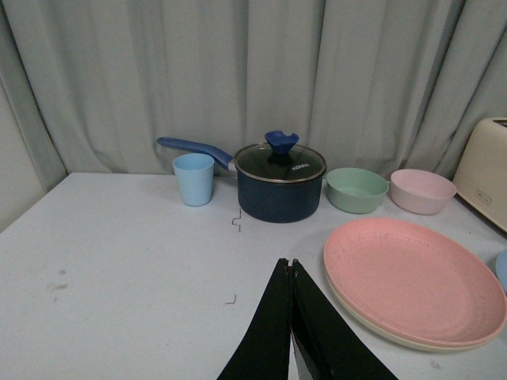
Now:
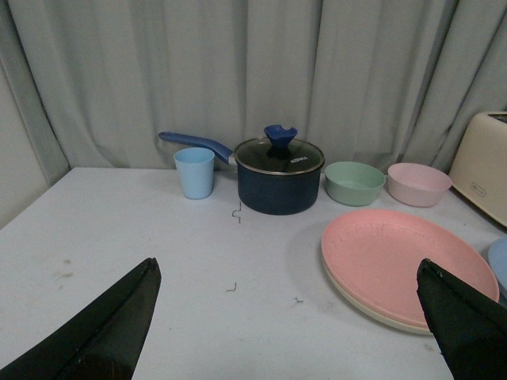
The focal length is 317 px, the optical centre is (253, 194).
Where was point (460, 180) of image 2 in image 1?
[465, 188]
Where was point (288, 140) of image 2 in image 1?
[290, 146]
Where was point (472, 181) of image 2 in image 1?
[477, 188]
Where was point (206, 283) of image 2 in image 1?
[205, 296]
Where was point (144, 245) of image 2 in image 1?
[142, 255]
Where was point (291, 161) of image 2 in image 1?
[292, 168]
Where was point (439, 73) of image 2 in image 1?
[443, 78]
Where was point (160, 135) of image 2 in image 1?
[159, 141]
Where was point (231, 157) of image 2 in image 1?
[231, 164]
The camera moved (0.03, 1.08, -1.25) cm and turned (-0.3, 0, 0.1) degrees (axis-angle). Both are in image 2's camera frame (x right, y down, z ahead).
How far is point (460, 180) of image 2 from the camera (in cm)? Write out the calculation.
In image 1: (465, 188)
Lens distortion: small
Without the rotation = (465, 188) rotated by (0.3, 0, -0.1) degrees = (465, 186)
Shift in y = 186 - 180 = 6 px, too small to triangulate
Depth: about 64.3 cm
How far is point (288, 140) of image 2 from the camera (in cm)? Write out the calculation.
In image 1: (290, 146)
Lens distortion: small
Without the rotation = (290, 146) rotated by (0.3, 0, -0.1) degrees = (290, 144)
Shift in y = 144 - 140 = 4 px, too small to triangulate
Depth: about 56.9 cm
